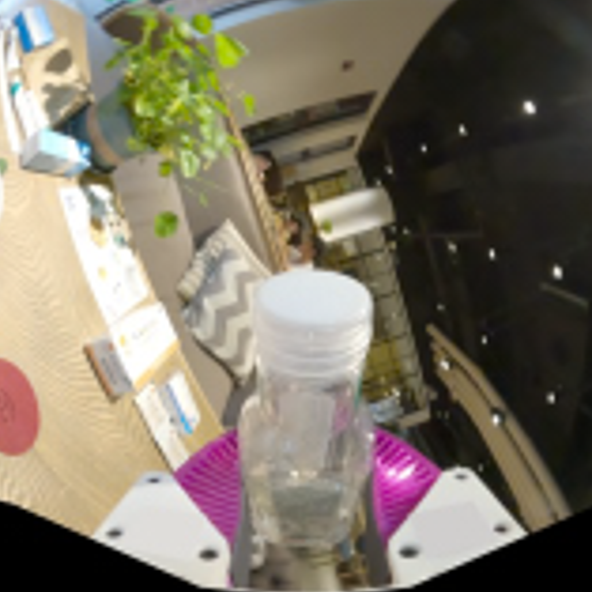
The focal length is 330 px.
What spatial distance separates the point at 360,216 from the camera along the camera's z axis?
5.14 meters

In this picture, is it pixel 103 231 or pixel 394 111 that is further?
pixel 394 111

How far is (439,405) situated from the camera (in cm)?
555.8

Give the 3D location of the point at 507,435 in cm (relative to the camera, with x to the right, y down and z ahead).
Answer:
(271.7, 180.1, 332.4)

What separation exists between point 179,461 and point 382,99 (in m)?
4.37

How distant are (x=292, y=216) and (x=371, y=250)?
1900 millimetres

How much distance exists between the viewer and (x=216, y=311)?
1.20 metres

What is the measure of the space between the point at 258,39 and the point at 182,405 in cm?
199.9

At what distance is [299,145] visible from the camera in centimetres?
454.5

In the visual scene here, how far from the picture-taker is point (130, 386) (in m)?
0.35

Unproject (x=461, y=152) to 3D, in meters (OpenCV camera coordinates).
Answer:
(1.901, -1.668, 3.202)

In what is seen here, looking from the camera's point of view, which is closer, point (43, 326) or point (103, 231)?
point (43, 326)

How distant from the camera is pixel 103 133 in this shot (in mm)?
379

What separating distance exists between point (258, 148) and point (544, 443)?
5.55 metres

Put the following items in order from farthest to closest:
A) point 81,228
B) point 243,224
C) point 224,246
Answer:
point 243,224
point 224,246
point 81,228

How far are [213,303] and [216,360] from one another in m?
0.23

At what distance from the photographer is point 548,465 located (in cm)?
272.3

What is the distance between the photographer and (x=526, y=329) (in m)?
3.09

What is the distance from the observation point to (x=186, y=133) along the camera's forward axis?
43.7 centimetres

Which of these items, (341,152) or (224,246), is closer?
(224,246)

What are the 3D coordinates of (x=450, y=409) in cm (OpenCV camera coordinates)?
(292.6, 214.6, 551.8)

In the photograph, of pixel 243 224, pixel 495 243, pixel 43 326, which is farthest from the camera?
pixel 495 243

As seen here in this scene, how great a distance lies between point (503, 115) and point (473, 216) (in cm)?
153.1
